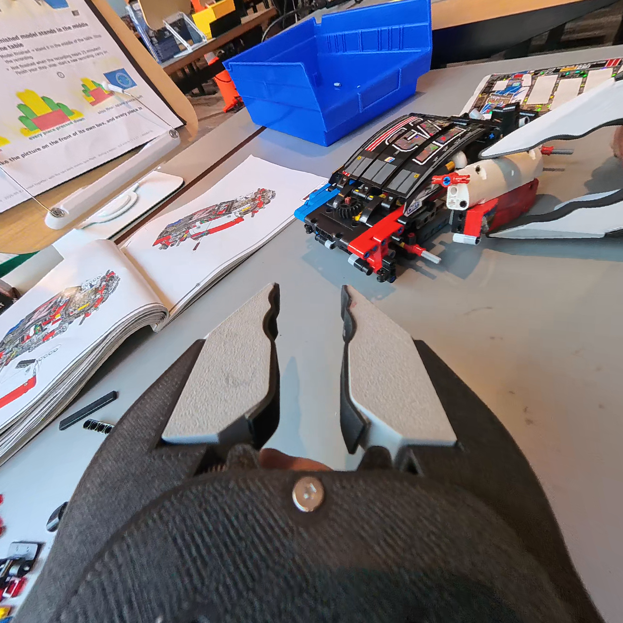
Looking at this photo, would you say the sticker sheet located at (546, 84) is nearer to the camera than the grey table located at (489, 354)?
No
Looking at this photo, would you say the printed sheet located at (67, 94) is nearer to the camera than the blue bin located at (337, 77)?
Yes
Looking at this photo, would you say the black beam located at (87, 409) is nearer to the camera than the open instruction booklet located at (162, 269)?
Yes
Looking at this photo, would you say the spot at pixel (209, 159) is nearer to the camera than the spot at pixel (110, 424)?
No
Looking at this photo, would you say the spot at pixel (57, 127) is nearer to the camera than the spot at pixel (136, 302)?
No
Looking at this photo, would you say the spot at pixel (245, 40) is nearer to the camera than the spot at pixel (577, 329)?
No
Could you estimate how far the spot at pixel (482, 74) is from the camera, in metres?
Around 0.402 m.
